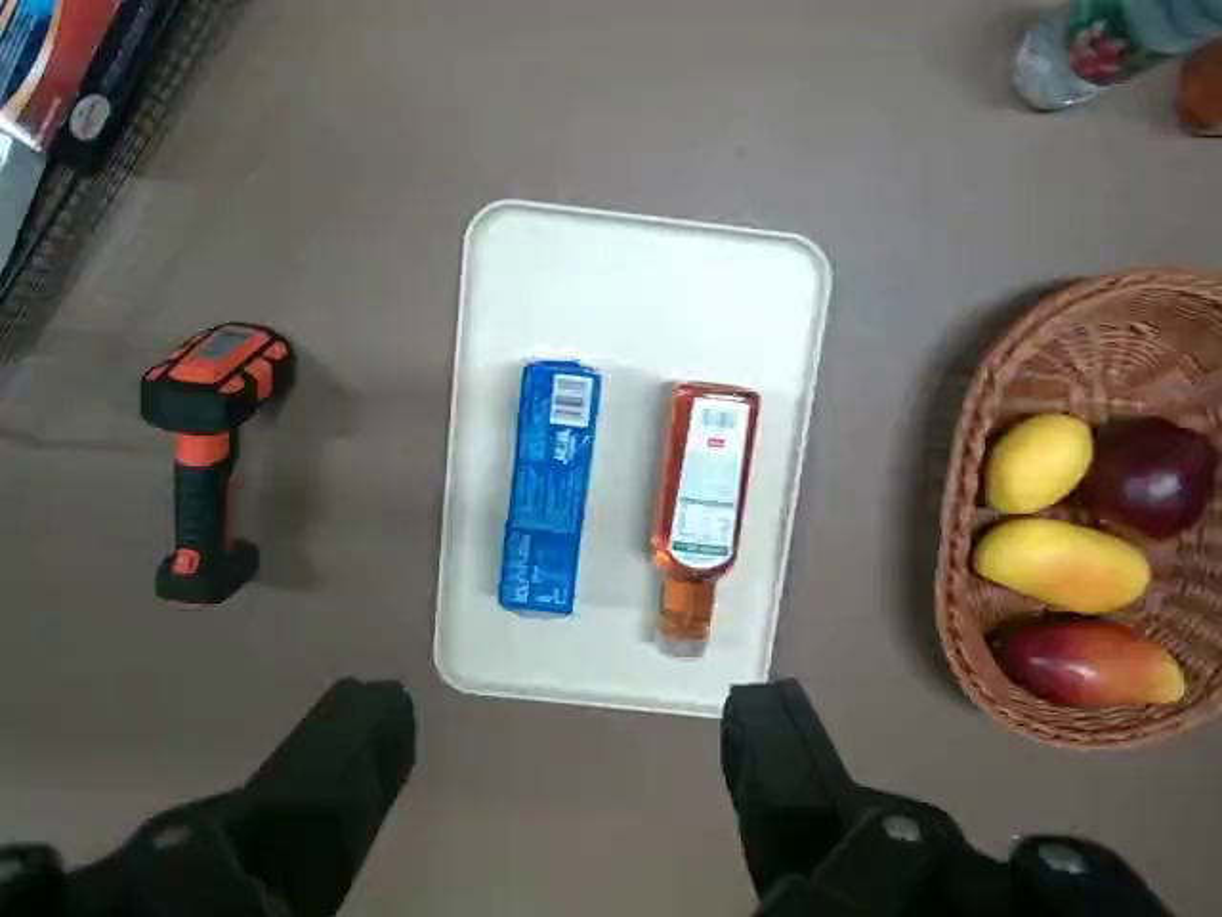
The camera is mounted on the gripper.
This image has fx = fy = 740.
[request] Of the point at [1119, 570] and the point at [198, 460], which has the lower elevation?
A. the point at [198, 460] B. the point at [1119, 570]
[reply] B
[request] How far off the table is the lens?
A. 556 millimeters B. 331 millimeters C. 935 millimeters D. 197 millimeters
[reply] A
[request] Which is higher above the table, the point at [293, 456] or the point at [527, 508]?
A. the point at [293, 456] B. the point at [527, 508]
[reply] B
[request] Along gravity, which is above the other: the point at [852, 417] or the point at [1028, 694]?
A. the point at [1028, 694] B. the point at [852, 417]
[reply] A
